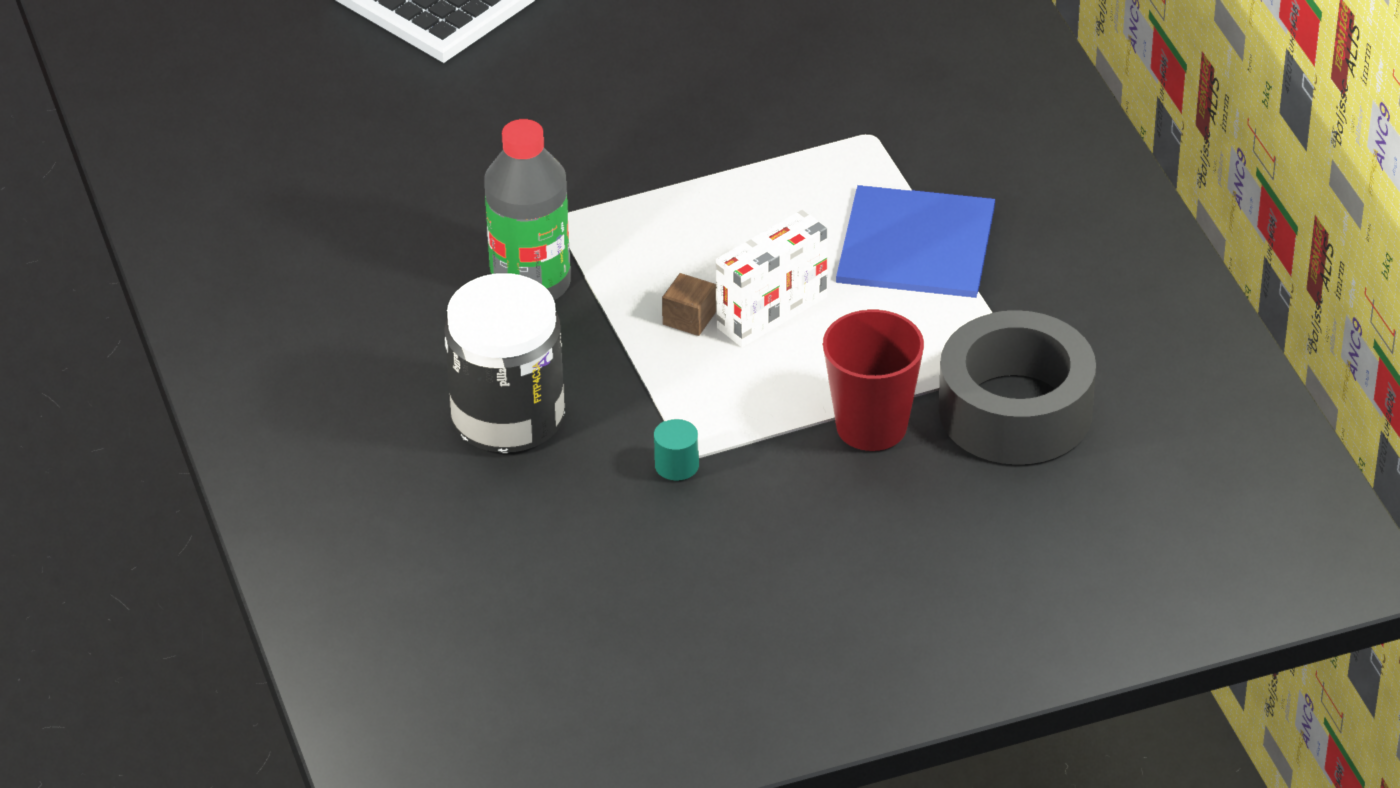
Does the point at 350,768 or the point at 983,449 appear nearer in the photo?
the point at 350,768

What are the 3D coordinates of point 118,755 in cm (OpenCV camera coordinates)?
(-55.0, 34.2, 398.1)

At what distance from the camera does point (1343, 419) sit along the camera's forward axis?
3.534m

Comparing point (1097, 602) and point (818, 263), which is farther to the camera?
point (818, 263)

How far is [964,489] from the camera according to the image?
302.5cm

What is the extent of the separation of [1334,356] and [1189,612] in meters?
0.642

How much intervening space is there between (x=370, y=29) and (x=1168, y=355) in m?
0.733

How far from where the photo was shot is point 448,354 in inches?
118.89

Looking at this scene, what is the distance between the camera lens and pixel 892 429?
3.038 m

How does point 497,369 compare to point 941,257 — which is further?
point 941,257

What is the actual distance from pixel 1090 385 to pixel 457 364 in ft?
1.494

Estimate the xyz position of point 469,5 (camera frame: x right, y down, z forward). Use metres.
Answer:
(-0.187, -0.315, 3.411)

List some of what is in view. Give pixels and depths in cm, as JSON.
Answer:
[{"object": "jar", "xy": [504, 363], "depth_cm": 299.3}, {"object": "tile", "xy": [916, 241], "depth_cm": 320.6}]

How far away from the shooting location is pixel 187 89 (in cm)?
336.5

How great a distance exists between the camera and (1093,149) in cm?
329.6

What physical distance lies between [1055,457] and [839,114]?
420mm

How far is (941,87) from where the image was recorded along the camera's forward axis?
335.4 centimetres

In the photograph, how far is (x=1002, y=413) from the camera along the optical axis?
300.8 cm
